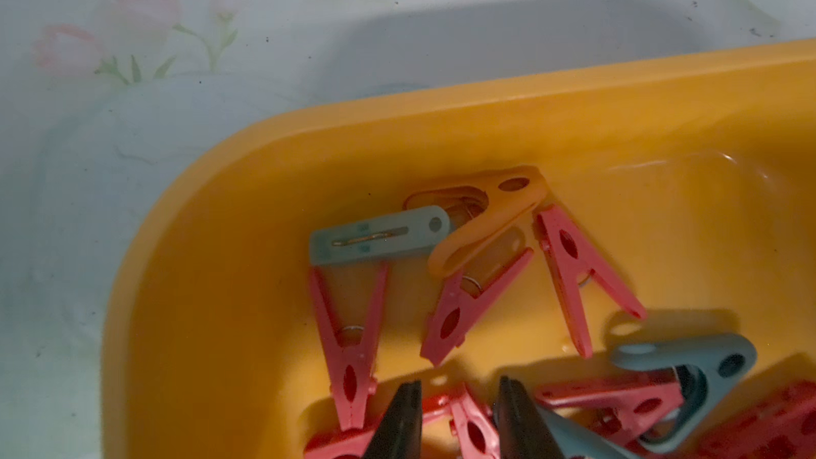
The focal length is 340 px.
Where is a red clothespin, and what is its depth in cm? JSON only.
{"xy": [458, 311], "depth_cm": 13.6}
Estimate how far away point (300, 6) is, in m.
0.152
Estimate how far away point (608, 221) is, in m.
0.148
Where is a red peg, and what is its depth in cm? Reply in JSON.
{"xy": [349, 360], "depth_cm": 12.8}
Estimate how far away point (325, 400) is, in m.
0.132
